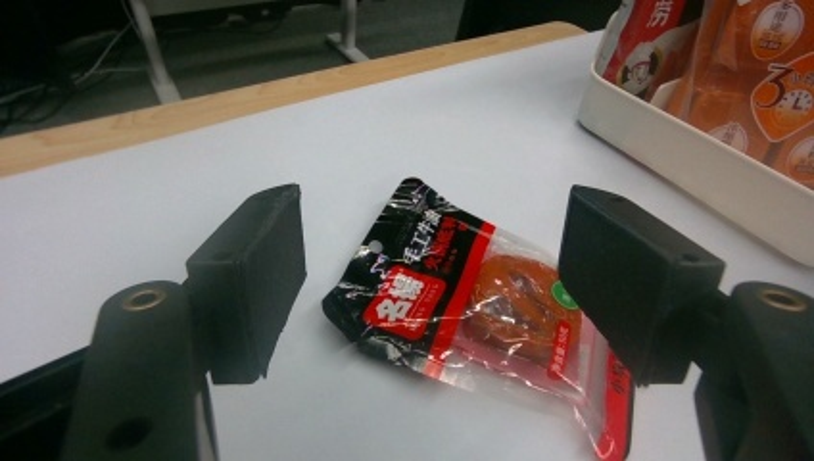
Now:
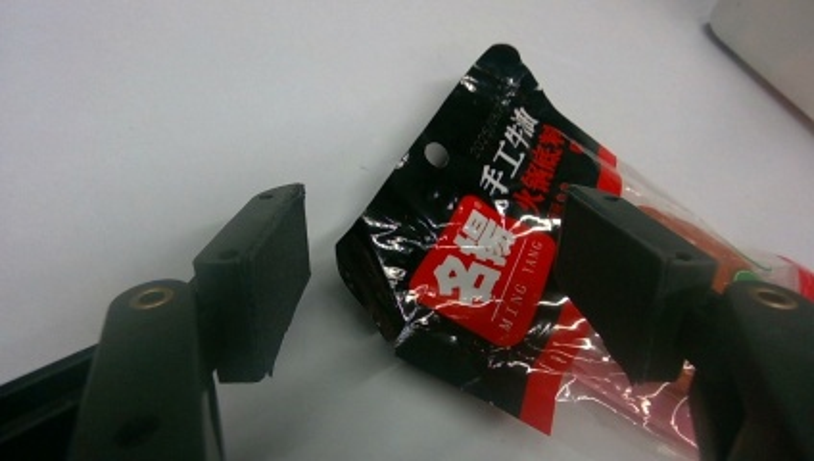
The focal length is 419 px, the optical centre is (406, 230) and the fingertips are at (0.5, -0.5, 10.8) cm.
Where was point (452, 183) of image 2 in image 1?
[385, 260]
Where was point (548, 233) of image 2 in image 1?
[442, 279]
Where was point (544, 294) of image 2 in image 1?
[434, 312]
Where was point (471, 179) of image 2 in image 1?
[397, 256]
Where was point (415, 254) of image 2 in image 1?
[367, 300]
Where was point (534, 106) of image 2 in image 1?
[438, 206]
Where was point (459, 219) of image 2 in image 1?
[390, 278]
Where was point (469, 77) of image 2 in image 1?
[392, 200]
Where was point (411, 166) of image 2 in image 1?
[362, 255]
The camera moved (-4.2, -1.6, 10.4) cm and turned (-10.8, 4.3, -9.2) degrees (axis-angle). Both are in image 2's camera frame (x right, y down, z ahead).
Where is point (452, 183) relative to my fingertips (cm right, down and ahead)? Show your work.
Same point in image 1: (385, 260)
Lens distortion: small
Without the rotation = (385, 260) rotated by (10.8, -4.3, 9.2) degrees = (355, 175)
Shift in x = 355 - 452 = -97 px
Pixels from centre = 355 - 406 = -51 px
Depth = (focal length × move right - pixels from centre × move ahead) / shift = (419 × (-4.2) - (-51) × 10.4) / (-97) = (-1759.8 - (-530.4)) / (-97) = -1229.4 / (-97) = 12.7 cm
Right of the camera = (x - centre x) × depth / focal length = (452 - 406) × 12.7 / 419 = 1.4 cm
Down from the camera = (y - centre y) × depth / focal length = (183 - 230) × 12.7 / 419 = -1.4 cm
Offset = (right, down, depth) - fingertips = (1.4, -1.4, 12.7) - (0.5, -0.5, 10.8) = (0.9, -0.9, 1.9) cm
Between the fingers? no
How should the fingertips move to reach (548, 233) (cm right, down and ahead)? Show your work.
Same point in image 1: (442, 279)
Lens distortion: small
Without the rotation = (442, 279) rotated by (10.8, -4.3, 9.2) degrees = (409, 203)
Shift in x = 409 - 548 = -139 px
Pixels from centre = 409 - 406 = 3 px
Depth = (focal length × move right - pixels from centre × move ahead) / shift = (419 × (-4.2) - 3 × 10.4) / (-139) = (-1759.8 - 31.2) / (-139) = -1791 / (-139) = 12.9 cm
Right of the camera = (x - centre x) × depth / focal length = (548 - 406) × 12.9 / 419 = 4.4 cm
Down from the camera = (y - centre y) × depth / focal length = (233 - 230) × 12.9 / 419 = 0.1 cm
Offset = (right, down, depth) - fingertips = (4.4, 0.1, 12.9) - (0.5, -0.5, 10.8) = (3.9, 0.6, 2.1) cm
Between the fingers? no
